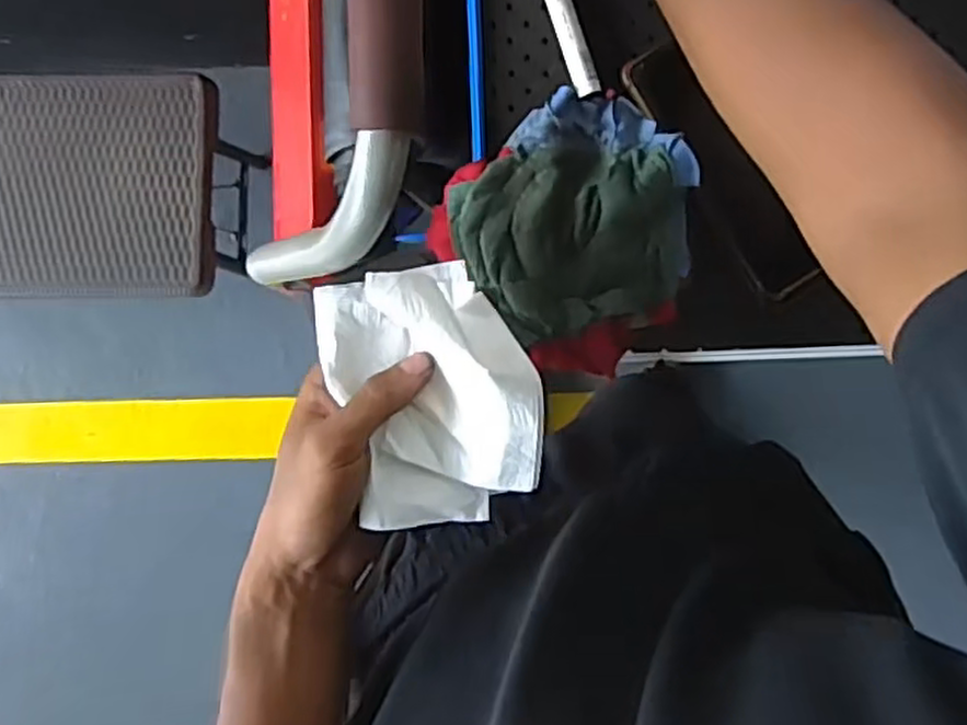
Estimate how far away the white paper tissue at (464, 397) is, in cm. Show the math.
Edges: (426, 265), (425, 528)
Physical span ≈ 13.4 cm
Span in pixels = sqrt((426 - 425)^2 + (528 - 265)^2) = 263 px
Focal length ≈ 800 px
Distance from the camera = focal length * physical span / span in pixels = 800 * 13.4 / 263 = 40.8 cm
